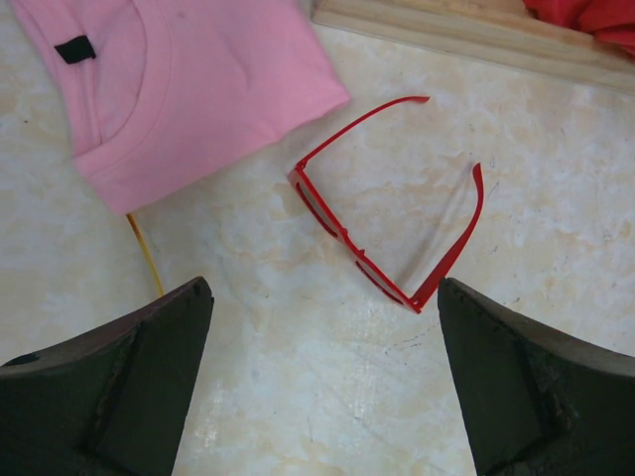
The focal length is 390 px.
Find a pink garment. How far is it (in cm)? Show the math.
Pixel: (194, 83)
Edge pixels: (67, 107), (304, 15)
Size in the image = √((304 - 67)² + (107 - 15)²) = 254 px
True size ≈ 17.7 cm
Depth = focal length · true size / size in the image = 390 · 17.7 / 254 = 27.2 cm
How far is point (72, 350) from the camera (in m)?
0.08
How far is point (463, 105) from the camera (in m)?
0.35
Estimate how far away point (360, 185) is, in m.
0.33
